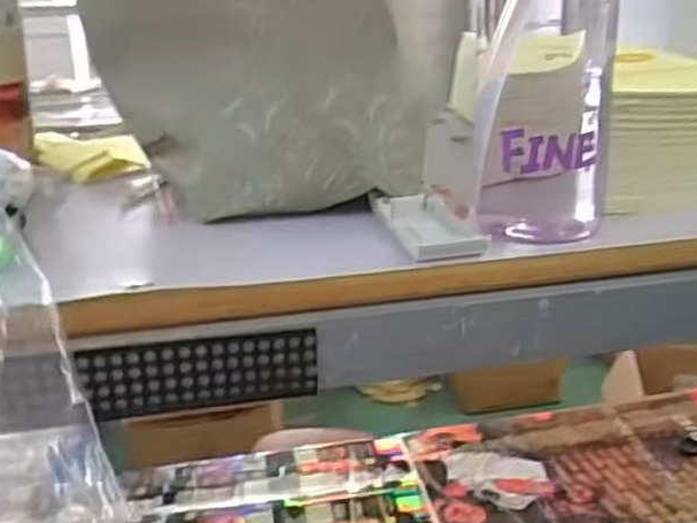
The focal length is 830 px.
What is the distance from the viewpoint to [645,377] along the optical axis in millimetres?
2711

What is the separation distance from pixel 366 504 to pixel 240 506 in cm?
18.3

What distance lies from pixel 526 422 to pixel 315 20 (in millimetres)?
1084

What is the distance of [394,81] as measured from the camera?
480 mm

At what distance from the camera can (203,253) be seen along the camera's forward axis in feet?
1.578

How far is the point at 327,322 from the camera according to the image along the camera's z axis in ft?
1.314

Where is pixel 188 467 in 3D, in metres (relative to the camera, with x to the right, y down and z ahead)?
(-0.254, 0.327, 1.333)

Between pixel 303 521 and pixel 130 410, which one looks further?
pixel 303 521

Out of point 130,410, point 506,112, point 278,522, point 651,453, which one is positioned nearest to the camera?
point 130,410

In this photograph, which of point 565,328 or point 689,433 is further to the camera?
point 689,433

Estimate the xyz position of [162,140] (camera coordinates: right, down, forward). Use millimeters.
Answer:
(-118, -77, 525)

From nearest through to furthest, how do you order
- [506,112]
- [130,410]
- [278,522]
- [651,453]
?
[130,410], [506,112], [278,522], [651,453]

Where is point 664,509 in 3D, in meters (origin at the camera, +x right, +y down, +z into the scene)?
(0.454, 0.356, 1.191)

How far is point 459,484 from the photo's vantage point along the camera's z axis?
4.150 ft

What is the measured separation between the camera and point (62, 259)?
520mm

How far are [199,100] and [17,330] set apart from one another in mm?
195

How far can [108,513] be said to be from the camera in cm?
119.6

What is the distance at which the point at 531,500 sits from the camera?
1.218 meters

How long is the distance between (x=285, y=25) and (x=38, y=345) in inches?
8.72

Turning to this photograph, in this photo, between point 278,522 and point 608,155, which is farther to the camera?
point 278,522

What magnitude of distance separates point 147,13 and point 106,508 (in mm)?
887

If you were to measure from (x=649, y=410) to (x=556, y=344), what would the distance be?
1.162m

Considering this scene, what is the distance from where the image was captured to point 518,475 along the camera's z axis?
1.280 metres
